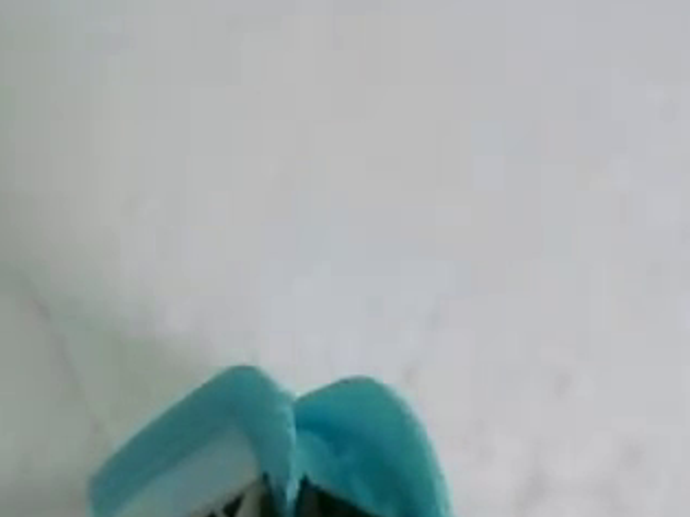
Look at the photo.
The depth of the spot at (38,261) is 0.297 meters.
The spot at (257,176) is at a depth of 0.308 meters.
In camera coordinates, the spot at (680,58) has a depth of 0.331 meters.
